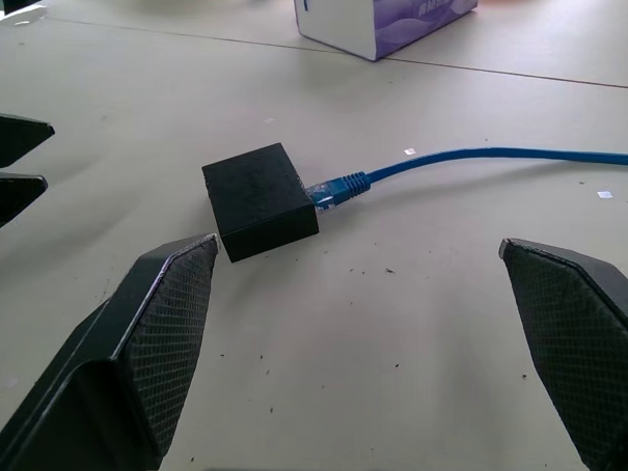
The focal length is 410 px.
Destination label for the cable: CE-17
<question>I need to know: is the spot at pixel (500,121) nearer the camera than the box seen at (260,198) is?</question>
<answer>No.</answer>
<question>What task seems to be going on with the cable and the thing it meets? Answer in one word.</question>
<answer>Plugging</answer>
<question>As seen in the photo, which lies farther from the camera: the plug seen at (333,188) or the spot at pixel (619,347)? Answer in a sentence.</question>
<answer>The plug seen at (333,188) is the farther one.</answer>
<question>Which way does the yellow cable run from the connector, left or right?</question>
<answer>Right, but the cable is blue.</answer>
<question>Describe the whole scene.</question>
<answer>A pale tabletop scattered with small specks holds a black block-shaped object with a blue cable at one side. Dark gripper fingers with textured pads reach in from the lower left and right, and another pair of dark tips shows at the left edge. Part of a purple and white box is visible at the top.</answer>
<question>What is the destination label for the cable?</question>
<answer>The cable's destination label is CE-17.</answer>
